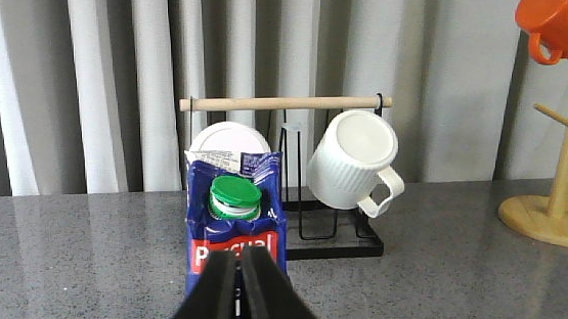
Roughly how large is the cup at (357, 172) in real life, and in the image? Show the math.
Physical span ≈ 11.6 cm
Edge pixels: (338, 208), (385, 121)
Span in the image = √((385 - 338)² + (208 - 121)²) = 99 px
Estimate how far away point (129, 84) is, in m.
0.736
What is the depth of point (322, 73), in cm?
77.0
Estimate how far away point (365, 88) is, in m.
0.741
